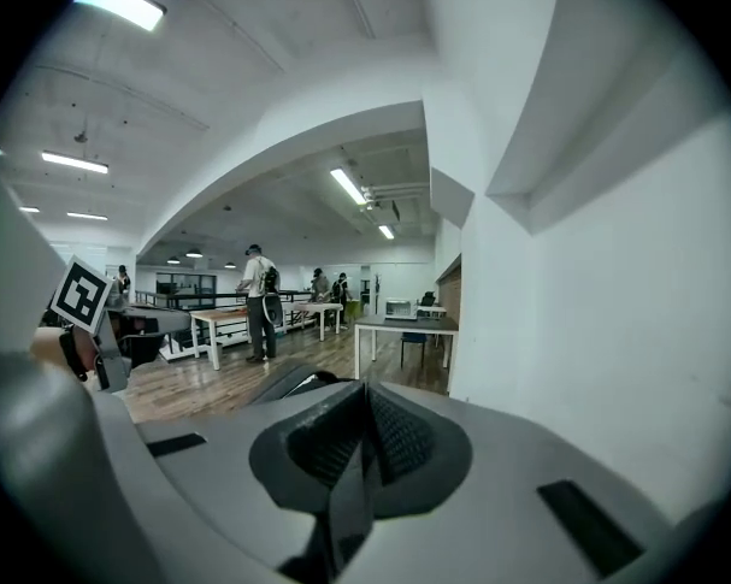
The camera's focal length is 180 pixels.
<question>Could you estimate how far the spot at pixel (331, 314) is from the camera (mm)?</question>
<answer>5386 millimeters</answer>
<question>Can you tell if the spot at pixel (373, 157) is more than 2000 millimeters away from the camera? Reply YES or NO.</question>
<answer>YES</answer>
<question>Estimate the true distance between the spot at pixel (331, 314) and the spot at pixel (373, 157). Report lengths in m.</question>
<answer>4.186 meters</answer>
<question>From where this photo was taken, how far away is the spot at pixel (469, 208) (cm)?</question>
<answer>68.6 centimeters</answer>
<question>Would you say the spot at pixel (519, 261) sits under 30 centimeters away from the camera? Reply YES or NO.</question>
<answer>NO</answer>
